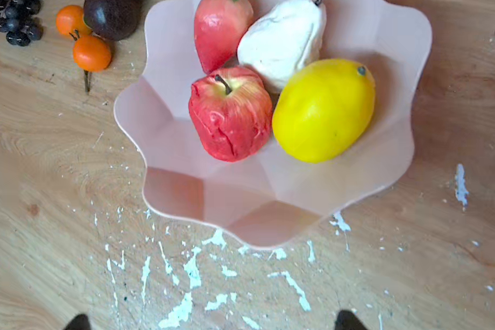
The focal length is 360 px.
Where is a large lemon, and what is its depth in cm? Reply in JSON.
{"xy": [324, 110], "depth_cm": 24.3}
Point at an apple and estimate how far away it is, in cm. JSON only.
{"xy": [230, 113], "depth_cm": 27.9}
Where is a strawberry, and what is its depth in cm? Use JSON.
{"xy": [220, 27], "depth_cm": 30.5}
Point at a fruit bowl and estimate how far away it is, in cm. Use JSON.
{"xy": [267, 196], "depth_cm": 29.5}
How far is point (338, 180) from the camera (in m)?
0.27
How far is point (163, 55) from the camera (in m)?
0.36
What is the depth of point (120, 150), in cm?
39.8
